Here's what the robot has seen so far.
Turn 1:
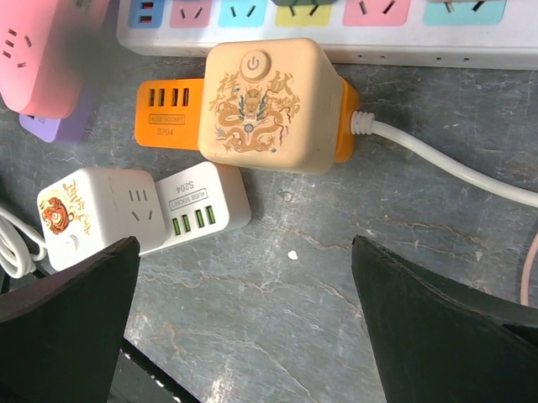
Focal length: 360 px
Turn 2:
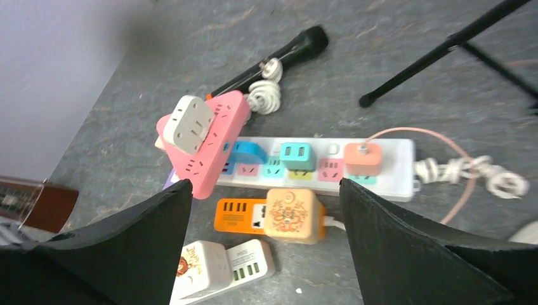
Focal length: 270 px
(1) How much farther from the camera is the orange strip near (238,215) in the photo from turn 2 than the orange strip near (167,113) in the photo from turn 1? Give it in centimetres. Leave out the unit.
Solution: 13.9
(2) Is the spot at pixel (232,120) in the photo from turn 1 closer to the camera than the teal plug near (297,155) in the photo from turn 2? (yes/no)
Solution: Yes.
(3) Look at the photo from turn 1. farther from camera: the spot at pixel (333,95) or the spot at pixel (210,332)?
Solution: spot at pixel (210,332)
